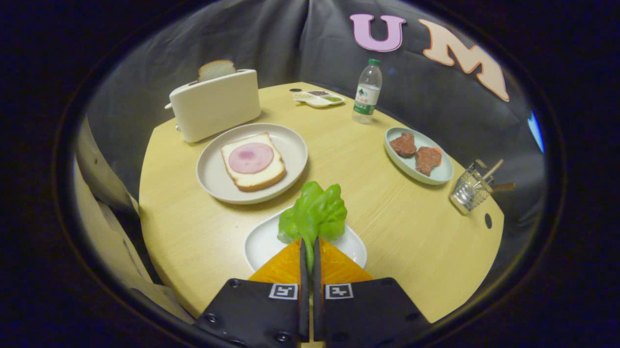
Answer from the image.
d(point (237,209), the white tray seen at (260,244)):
3 inches
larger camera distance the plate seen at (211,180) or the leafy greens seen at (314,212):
the plate
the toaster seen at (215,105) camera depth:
11 inches
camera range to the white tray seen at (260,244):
7 inches
